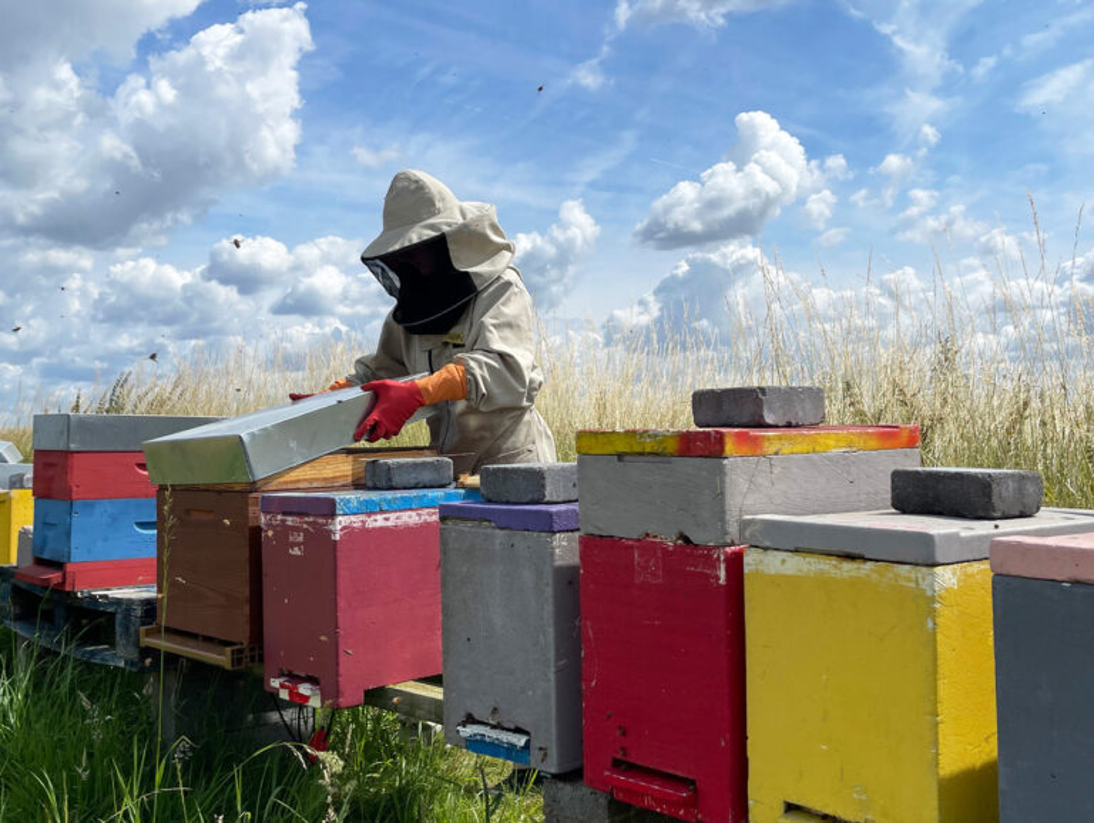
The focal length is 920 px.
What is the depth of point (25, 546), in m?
3.491
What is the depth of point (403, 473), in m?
2.289
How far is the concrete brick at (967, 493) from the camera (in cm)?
135.0
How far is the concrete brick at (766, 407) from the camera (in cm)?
161.6
